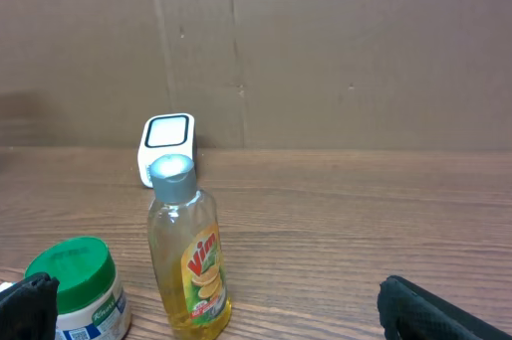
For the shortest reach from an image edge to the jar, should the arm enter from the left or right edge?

Left

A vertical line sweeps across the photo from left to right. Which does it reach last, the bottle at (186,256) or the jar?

The bottle

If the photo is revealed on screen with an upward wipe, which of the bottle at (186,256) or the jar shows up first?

The jar

